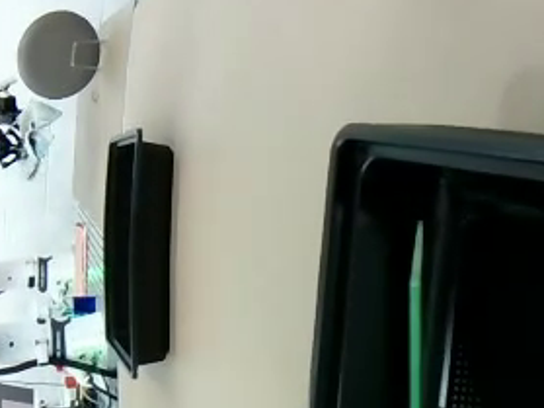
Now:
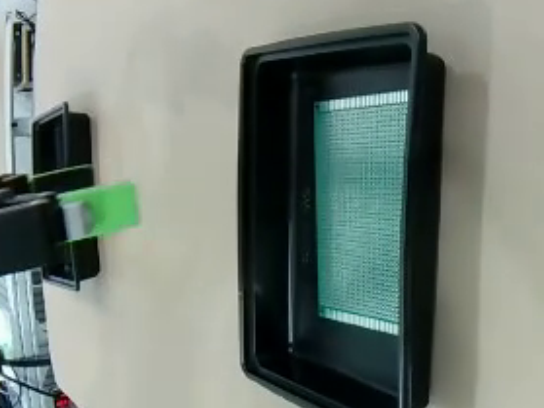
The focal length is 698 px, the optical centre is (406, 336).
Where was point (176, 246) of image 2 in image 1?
[252, 379]
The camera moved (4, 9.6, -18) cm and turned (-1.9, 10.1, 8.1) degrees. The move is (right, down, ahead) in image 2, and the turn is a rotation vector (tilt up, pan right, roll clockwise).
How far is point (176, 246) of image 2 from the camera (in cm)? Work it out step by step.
Same point in image 1: (252, 379)
Lens distortion: too large to triangulate
Estimated depth: about 52.0 cm
